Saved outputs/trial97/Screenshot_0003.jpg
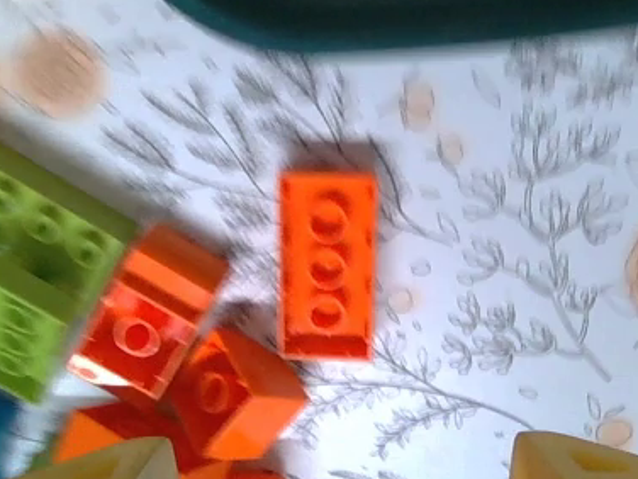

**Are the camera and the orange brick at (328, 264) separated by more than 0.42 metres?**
No.

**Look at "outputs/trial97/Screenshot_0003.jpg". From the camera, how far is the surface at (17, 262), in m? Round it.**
Approximately 0.21 metres.

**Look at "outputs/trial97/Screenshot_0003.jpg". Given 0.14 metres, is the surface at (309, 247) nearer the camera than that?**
No.

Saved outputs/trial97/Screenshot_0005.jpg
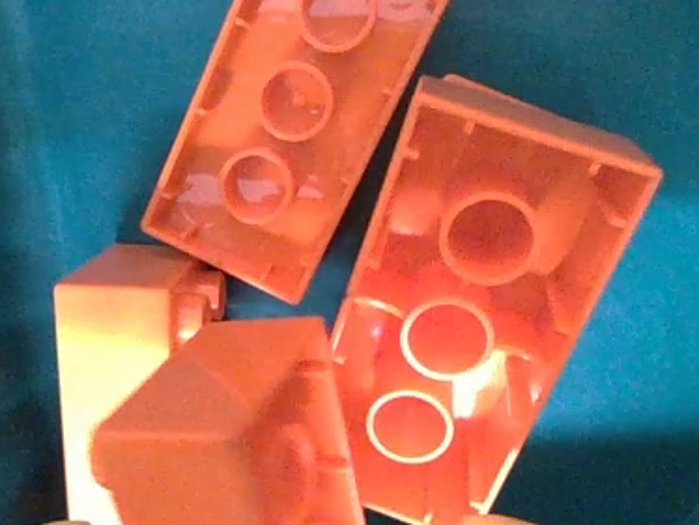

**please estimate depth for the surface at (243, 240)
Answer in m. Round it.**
Approximately 0.13 metres.

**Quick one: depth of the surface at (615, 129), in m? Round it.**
Approximately 0.13 metres.

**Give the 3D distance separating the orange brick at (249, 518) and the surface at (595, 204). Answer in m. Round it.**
Approximately 0.07 metres.

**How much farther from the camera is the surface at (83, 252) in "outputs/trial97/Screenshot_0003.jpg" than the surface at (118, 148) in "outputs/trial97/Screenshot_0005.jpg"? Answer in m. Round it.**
0.08 metres.

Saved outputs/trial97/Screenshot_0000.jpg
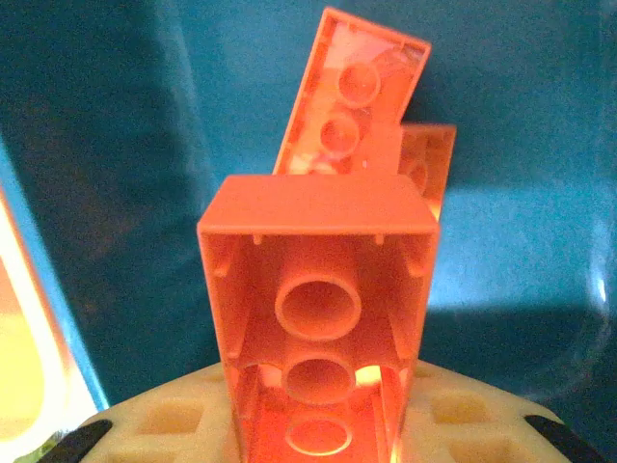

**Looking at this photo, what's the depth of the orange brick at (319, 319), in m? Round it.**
Approximately 0.07 metres.

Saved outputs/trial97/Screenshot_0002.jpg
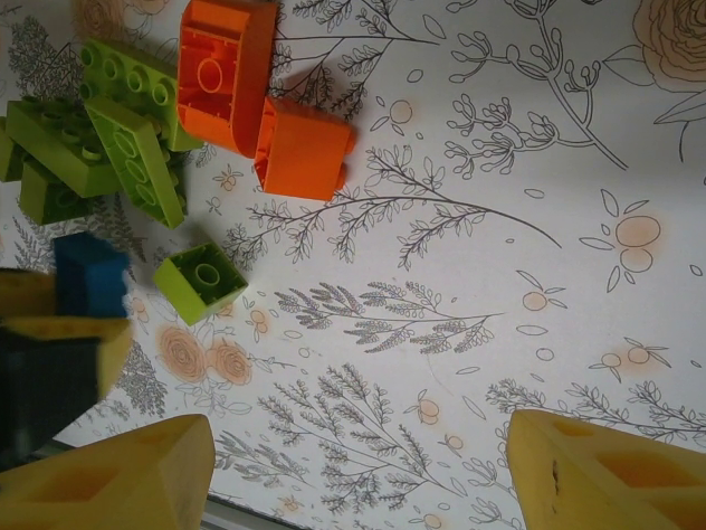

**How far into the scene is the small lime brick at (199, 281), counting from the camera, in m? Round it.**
Approximately 0.22 metres.

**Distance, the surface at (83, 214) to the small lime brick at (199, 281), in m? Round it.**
Approximately 0.11 metres.

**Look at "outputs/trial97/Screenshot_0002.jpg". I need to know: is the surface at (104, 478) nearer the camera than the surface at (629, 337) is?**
Yes.

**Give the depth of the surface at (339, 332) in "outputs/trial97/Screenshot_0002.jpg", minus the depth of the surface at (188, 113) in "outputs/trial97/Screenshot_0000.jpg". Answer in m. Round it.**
0.08 metres.

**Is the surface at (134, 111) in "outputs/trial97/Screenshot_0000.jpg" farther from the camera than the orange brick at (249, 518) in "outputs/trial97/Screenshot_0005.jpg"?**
Yes.

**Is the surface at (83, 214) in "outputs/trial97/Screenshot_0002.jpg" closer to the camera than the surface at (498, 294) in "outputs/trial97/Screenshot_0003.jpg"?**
No.

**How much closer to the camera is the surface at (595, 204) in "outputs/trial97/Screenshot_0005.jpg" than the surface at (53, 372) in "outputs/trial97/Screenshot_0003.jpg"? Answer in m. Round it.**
0.12 metres.

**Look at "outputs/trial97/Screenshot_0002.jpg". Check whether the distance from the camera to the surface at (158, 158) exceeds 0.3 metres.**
No.

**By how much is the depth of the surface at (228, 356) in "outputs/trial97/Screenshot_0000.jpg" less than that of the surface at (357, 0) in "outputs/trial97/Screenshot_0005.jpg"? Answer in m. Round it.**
0.05 metres.

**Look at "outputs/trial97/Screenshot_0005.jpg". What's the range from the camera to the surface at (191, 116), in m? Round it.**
Approximately 0.12 metres.

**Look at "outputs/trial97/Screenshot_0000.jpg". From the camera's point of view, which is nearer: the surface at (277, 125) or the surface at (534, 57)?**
The surface at (534, 57).

